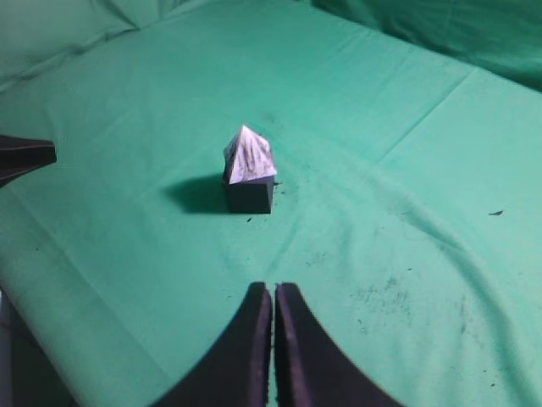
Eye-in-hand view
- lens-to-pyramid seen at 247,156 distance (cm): 50.0
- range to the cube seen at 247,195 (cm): 52.0
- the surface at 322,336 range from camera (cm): 8.7
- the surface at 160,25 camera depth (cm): 93.0
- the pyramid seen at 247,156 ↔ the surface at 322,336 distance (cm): 42.1
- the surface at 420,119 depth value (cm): 66.0
